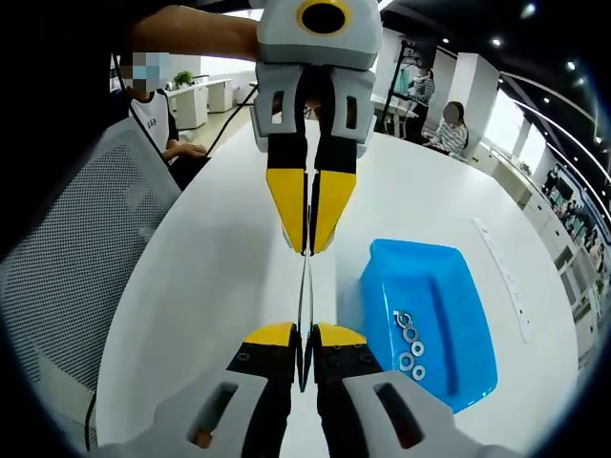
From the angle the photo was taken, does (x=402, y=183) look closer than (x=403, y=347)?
No

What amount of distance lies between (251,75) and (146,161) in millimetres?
4474

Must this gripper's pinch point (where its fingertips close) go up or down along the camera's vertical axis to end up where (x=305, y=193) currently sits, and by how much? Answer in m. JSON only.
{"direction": "up", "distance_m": 0.084}

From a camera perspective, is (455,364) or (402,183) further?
(402,183)

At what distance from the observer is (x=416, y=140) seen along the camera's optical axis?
5.858 ft

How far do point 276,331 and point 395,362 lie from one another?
0.13m

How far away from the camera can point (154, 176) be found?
23.0 cm

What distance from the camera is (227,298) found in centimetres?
17.7

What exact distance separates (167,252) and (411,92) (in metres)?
2.08

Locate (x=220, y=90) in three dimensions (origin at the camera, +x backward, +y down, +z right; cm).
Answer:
(-290.2, -276.3, -166.7)

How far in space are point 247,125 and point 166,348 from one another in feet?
1.96

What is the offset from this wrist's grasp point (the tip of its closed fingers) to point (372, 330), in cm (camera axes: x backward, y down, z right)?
(-2.8, 2.2, 5.3)

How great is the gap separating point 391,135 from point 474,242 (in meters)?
2.15

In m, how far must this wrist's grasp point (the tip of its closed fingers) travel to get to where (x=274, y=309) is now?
0.06

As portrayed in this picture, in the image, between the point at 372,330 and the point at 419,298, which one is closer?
the point at 372,330

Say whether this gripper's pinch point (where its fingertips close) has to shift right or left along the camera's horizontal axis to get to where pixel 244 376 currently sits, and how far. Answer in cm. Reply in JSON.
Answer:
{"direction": "left", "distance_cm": 2.5}

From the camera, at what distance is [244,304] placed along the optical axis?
17.5cm

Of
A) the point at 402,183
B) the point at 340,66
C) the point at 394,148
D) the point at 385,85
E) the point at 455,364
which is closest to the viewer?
the point at 340,66

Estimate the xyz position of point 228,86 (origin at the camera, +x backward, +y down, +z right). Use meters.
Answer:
(-3.013, -2.933, -1.553)

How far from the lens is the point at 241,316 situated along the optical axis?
0.17m

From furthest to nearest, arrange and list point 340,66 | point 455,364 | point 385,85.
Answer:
point 385,85 → point 455,364 → point 340,66

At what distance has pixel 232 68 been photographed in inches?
118.15

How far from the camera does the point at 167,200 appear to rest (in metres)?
0.26

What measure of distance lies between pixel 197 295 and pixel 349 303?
0.15m

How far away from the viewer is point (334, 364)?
6.8 cm

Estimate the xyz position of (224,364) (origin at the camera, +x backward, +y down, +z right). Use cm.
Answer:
(-13.3, 10.9, -6.8)

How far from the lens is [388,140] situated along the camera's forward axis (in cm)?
59.8
